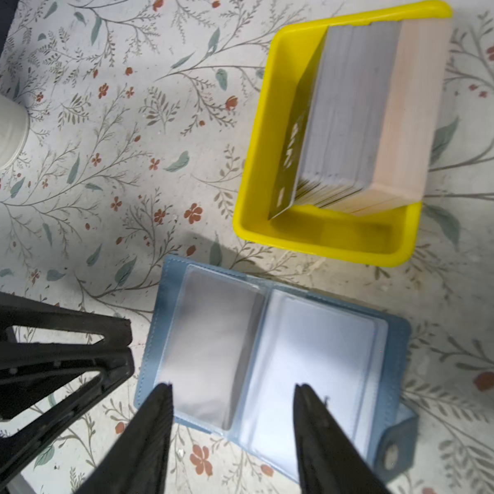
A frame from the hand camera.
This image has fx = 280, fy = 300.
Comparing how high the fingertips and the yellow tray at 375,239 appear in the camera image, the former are lower.
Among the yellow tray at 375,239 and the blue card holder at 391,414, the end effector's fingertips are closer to the blue card holder.
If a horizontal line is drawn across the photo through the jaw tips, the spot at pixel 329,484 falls below it.
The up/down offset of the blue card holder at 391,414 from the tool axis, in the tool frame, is 54 mm down.
